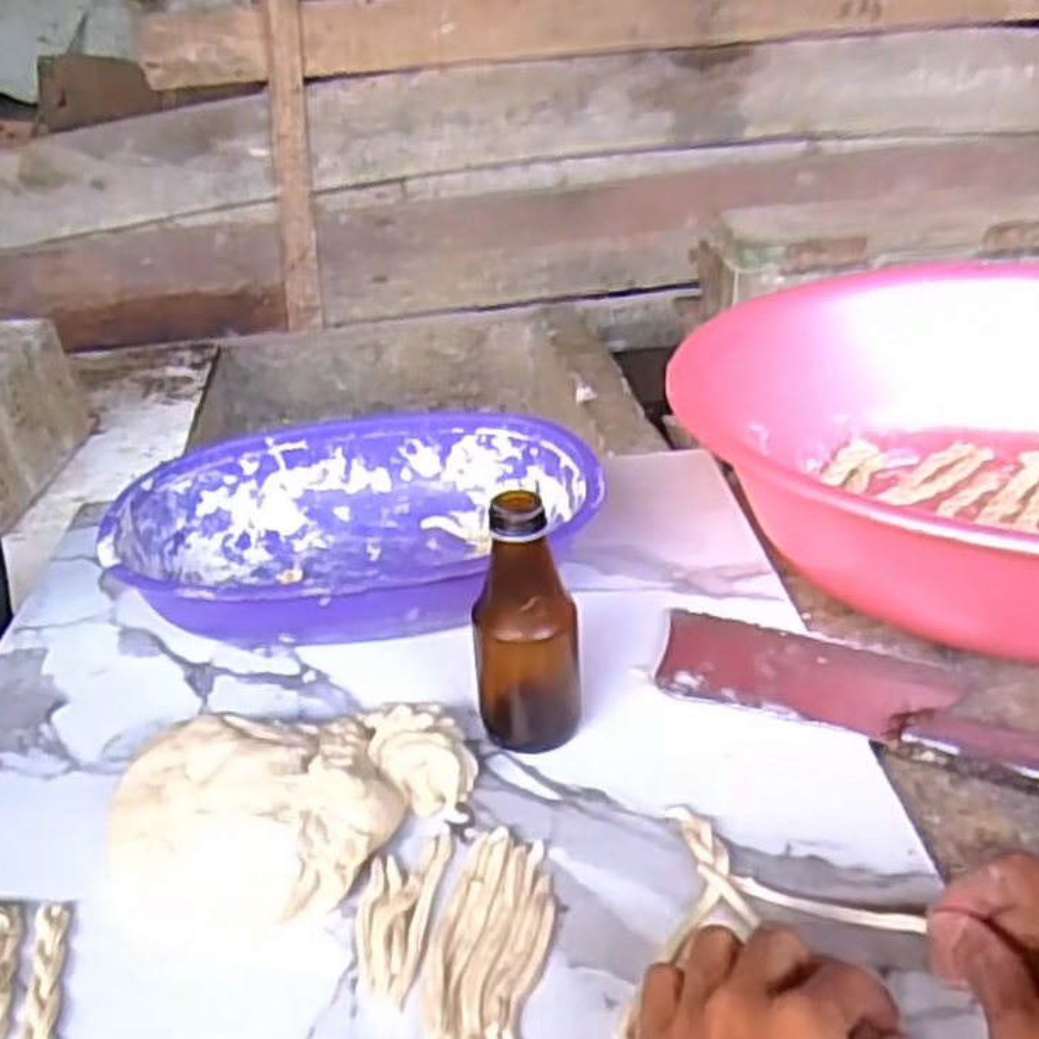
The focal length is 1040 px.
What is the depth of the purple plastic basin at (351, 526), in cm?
67.3
